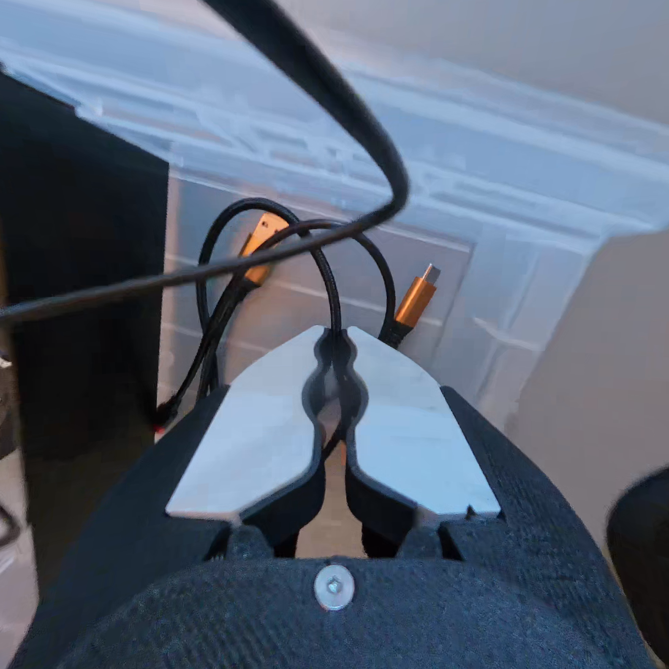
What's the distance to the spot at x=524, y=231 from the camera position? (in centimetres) 10.4 cm
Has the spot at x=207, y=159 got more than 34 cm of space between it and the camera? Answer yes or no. no
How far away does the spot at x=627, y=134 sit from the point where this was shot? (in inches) 5.3 in
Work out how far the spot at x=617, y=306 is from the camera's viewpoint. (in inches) 6.1 in
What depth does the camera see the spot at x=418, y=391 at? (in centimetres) 9.3 cm
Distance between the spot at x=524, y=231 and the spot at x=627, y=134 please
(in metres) 0.076 m
